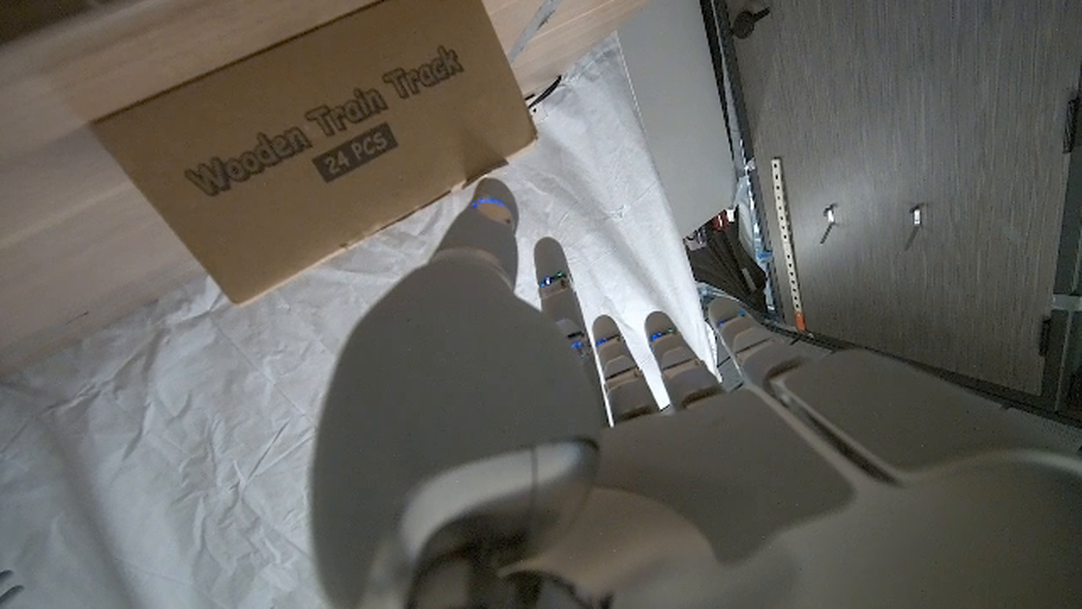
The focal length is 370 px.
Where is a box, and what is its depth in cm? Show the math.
Location: (306, 144)
Edge pixels: (162, 215), (507, 67)
Span in pixels = sqrt((507 - 162)^2 + (215 - 67)^2) = 375 px
Actual span: about 14.0 cm
Distance from the camera = focal length * actual span / span in pixels = 370 * 14.0 / 375 = 13.8 cm
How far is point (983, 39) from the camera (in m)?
0.970
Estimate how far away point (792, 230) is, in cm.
174.3
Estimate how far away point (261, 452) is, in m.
0.789
